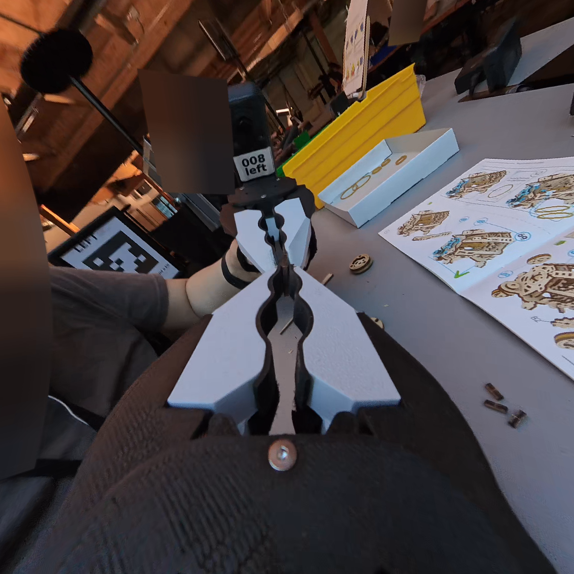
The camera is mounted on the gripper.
**So how far is the spot at pixel (521, 322) from the spot at pixel (232, 369)? Use millimeters. Reply in plain English.**
I get 169 millimeters.

**in the picture how much farther away the spot at pixel (394, 238) is than the spot at pixel (521, 322)
Use millimeters. Reply in plain English.**
The spot at pixel (394, 238) sits 146 millimeters further back.

**how far apart the spot at pixel (287, 226) and the spot at pixel (282, 311)
Use millimeters. Reply in plain English.**
Best guess: 169 millimeters.

**I need to know if the spot at pixel (108, 125) is closer than 7000 millimeters to the camera. Write 1 for yes and 0 for no.**
1

**For this photo, is the spot at pixel (232, 369) or the spot at pixel (282, 311) closer to the camera? Reply in plain English.**
The spot at pixel (232, 369) sits closer.

**From the camera, how far is the spot at pixel (287, 226)? Use millimeters. Reply in plain English.**
Maybe 189 millimeters.

**How far does the camera sit from the spot at pixel (447, 311)? Use millimeters. Reply in plain English.**
It's 183 millimeters away.

**how far away is the spot at pixel (447, 311) from the spot at pixel (394, 238)
Use millimeters. Reply in plain English.**
Around 130 millimeters.

